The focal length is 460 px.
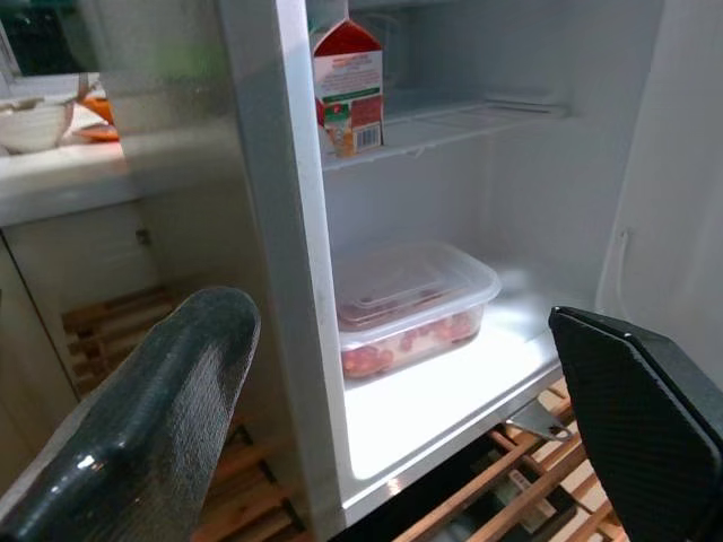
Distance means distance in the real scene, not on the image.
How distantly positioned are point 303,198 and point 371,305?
0.684 ft

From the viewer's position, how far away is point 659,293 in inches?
14.54

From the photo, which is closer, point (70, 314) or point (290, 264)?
point (290, 264)

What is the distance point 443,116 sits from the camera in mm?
475

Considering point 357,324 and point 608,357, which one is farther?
point 357,324

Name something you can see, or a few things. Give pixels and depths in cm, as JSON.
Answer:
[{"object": "food box", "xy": [409, 304], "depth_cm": 40.2}, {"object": "milk carton", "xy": [347, 84], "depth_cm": 31.8}]

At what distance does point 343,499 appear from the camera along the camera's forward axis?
0.31m

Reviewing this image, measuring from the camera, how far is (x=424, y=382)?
1.313 ft

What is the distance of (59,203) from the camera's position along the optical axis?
0.55 meters

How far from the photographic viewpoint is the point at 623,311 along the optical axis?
1.127 ft

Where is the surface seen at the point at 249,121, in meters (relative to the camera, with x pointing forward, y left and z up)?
(0.180, 0.045, 0.058)

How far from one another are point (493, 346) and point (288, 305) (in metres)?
0.28

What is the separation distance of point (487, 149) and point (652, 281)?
0.830 feet

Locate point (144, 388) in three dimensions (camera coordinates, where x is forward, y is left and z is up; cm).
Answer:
(6.1, 3.0, -1.6)

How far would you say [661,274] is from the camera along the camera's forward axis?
1.173 feet

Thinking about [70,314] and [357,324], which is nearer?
[357,324]

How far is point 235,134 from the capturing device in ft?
0.60

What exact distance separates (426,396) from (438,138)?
0.22 meters
